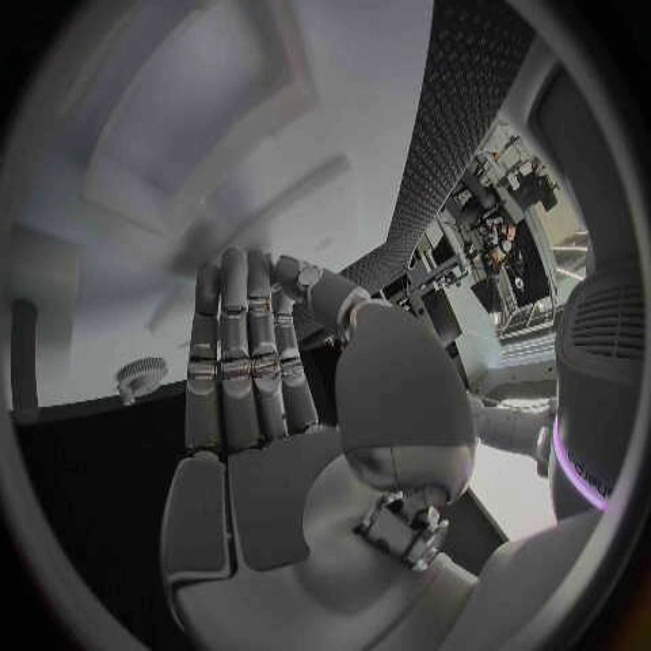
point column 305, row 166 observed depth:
7.9 cm
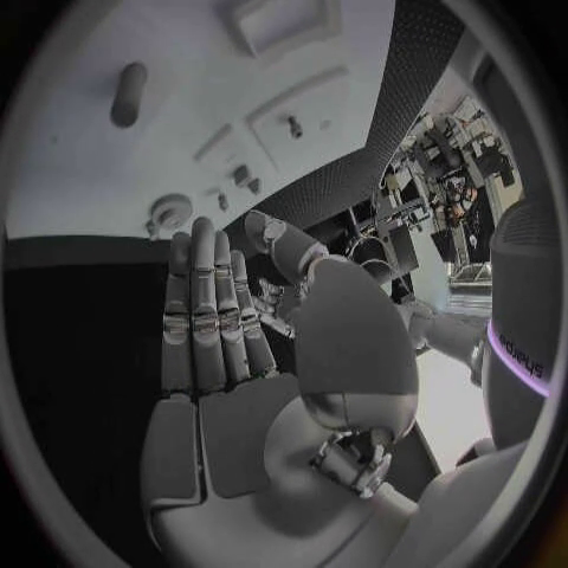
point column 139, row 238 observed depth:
20.2 cm
